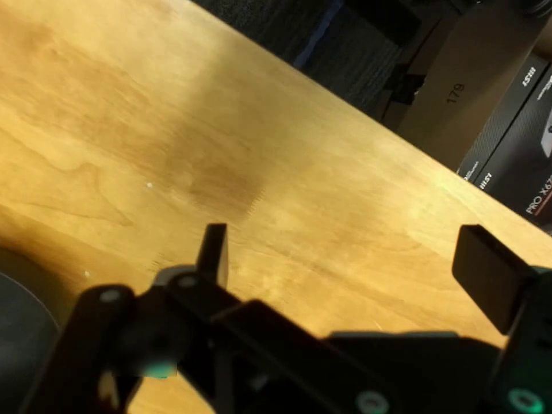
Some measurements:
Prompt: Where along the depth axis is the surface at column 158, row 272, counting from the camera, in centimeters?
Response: approx. 38.8 cm

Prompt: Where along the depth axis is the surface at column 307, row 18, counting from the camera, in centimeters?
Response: approx. 102.3 cm

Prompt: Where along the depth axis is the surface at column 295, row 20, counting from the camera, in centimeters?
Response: approx. 102.3 cm

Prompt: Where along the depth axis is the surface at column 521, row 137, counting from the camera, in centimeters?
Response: approx. 101.7 cm

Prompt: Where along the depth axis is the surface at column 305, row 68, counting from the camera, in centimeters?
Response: approx. 106.6 cm

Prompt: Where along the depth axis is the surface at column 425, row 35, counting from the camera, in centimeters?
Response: approx. 94.8 cm

